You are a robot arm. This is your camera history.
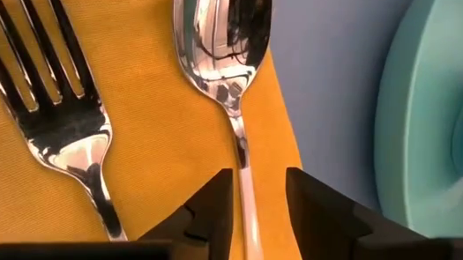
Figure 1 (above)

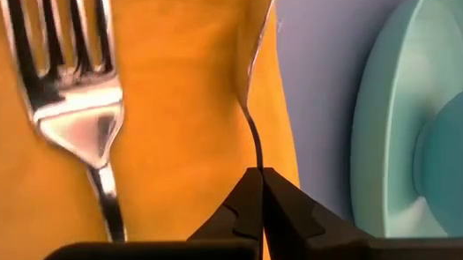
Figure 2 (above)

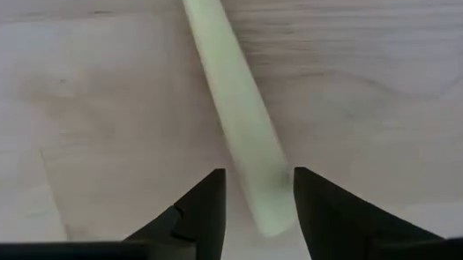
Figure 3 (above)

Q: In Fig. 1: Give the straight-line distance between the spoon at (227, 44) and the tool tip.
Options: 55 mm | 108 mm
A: 55 mm
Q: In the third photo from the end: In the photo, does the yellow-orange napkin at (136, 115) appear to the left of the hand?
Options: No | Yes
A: Yes
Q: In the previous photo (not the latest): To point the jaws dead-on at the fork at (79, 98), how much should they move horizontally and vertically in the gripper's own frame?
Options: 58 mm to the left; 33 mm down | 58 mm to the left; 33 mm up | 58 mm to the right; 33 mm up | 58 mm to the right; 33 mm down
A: 58 mm to the left; 33 mm up
